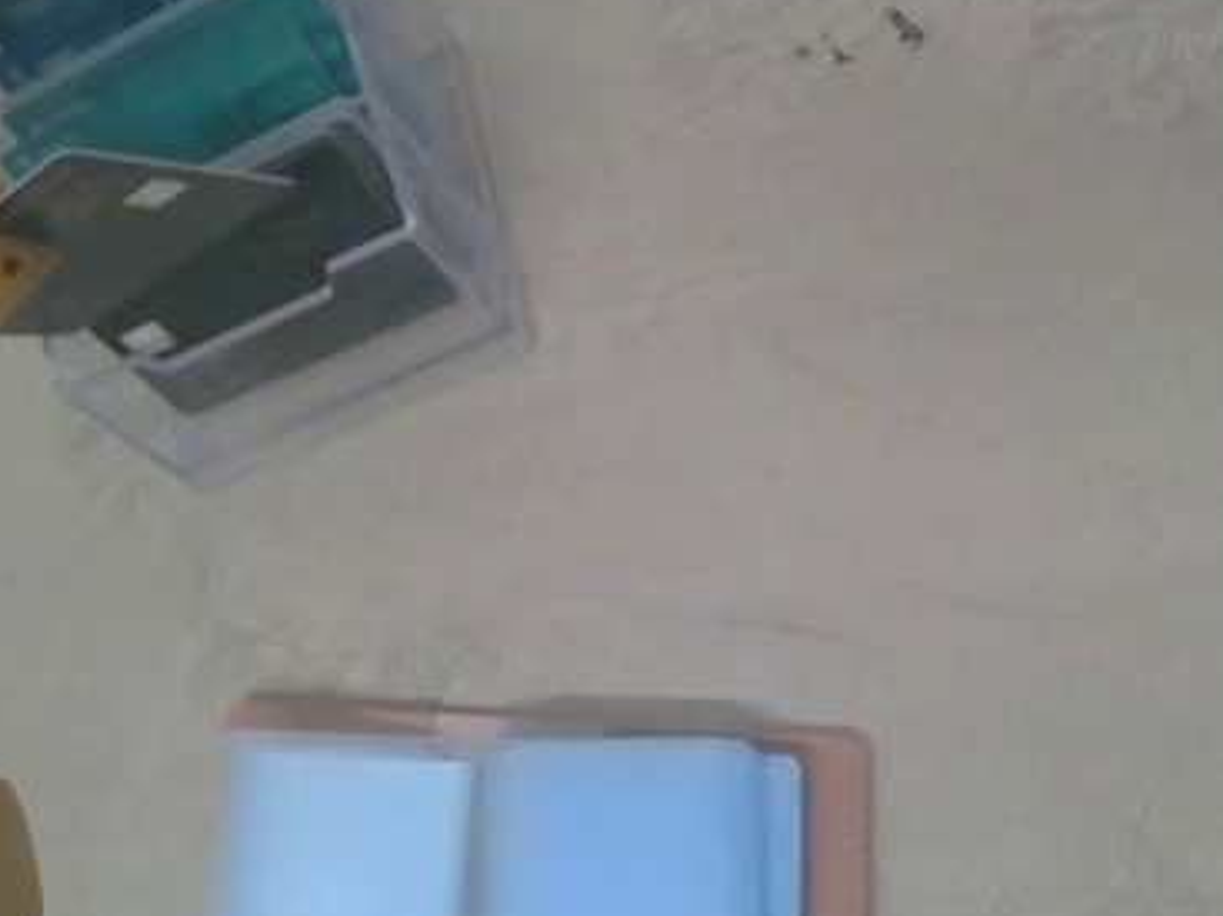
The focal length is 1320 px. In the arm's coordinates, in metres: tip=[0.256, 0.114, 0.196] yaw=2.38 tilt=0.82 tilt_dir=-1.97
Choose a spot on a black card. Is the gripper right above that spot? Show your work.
Black card: at (124, 221)
Spot straight below the gripper: (1019, 790)
Offset right in the picture ≈ -0.162 m
Offset up in the picture ≈ 0.112 m
Picture right, in the arm's axes = (cos(yaw), sin(yaw)) = (cos(2.38), sin(2.38)) = (-0.724, 0.690)
Picture up, in the arm's axes = (-sin(yaw), cos(yaw)) = (-0.690, -0.724)
Move = offset right * picture right + offset up * picture up = -0.162 * (-0.724, 0.690) + 0.112 * (-0.690, -0.724) = (0.040, -0.193) m
New position = tip + move = (0.256, 0.114) + (0.040, -0.193) = (0.296, -0.079) m
Length of the move = sqrt(0.040^2 + (-0.193)^2) = 0.197 m
Lined up (within 0.02 m)? 0.197 >= 0.02, so no
